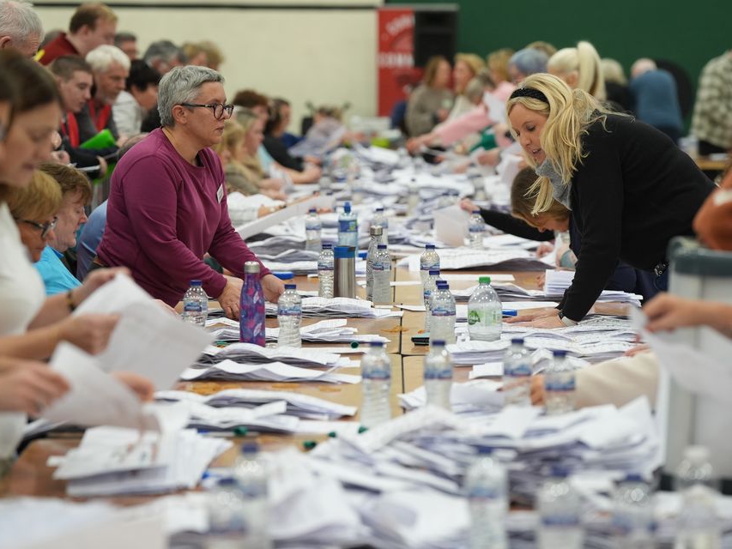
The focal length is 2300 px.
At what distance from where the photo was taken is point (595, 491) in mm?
3928

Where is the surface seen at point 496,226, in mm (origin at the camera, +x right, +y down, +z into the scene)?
(527, -192, 9271)

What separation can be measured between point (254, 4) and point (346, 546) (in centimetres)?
2424

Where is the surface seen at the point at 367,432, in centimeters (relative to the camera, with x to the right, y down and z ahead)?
(0, 31, 446)

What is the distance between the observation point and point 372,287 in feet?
25.9

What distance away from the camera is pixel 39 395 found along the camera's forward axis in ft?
12.2

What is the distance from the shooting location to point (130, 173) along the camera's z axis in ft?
24.2

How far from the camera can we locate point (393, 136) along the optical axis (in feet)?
70.5

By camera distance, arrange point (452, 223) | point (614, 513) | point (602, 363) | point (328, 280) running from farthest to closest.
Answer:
point (452, 223) → point (328, 280) → point (602, 363) → point (614, 513)

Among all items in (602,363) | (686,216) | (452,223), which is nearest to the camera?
(602,363)

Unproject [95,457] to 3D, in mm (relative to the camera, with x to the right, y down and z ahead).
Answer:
(-511, 346, 4338)

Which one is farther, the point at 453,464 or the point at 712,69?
the point at 712,69

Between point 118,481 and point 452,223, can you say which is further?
point 452,223

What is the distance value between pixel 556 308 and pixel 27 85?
10.6ft

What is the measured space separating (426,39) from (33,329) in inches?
892

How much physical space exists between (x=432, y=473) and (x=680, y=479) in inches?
18.6

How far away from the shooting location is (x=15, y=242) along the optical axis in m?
4.44

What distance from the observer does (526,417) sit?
4.37m

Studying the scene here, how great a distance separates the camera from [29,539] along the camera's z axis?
3.34 metres

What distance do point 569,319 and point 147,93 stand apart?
813 cm

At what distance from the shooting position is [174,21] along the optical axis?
2717 cm

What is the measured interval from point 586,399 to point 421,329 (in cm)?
206

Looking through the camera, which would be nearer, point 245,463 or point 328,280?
point 245,463
